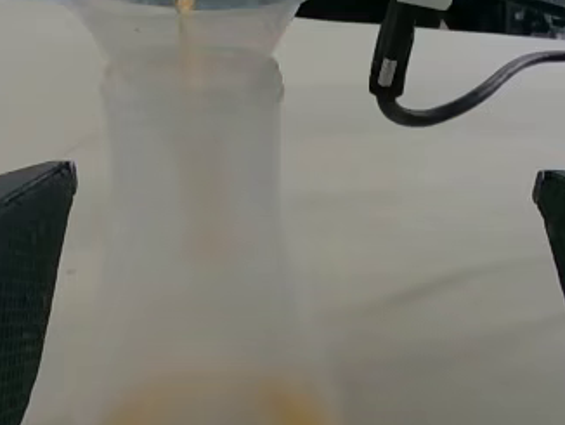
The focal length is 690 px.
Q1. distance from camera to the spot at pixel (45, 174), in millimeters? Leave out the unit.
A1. 90

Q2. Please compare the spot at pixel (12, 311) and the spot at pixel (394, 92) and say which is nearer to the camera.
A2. spot at pixel (12, 311)

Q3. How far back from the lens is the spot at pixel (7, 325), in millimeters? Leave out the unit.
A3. 74

